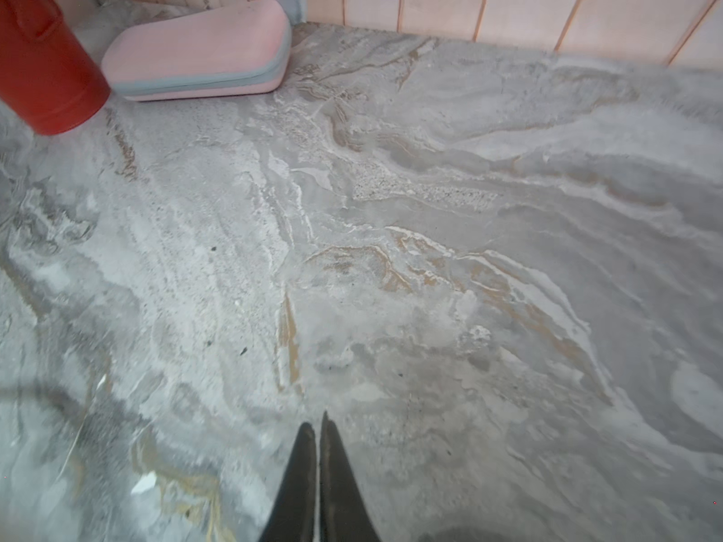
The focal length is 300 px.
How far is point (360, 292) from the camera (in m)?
0.175
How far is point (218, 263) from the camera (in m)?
0.202
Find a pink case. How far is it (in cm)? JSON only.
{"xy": [199, 52], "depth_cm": 26.0}
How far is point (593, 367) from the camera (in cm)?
13.8
